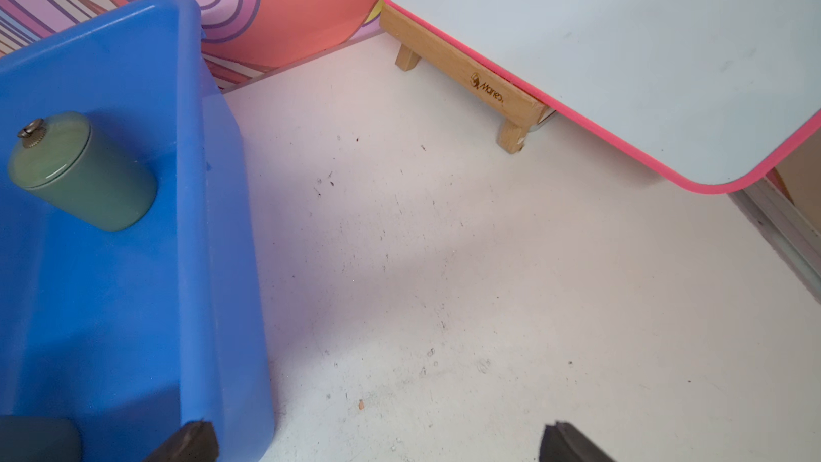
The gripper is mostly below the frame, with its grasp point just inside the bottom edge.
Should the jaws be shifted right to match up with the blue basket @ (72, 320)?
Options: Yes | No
No

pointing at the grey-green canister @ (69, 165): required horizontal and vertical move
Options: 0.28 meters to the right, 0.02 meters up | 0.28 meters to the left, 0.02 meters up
0.28 meters to the left, 0.02 meters up

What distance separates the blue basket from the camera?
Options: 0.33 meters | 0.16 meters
0.33 meters

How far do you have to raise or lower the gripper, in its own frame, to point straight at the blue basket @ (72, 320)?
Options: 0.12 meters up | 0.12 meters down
0.12 meters down

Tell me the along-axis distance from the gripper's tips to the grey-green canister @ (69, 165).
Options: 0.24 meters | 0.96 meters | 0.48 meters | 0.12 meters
0.24 meters

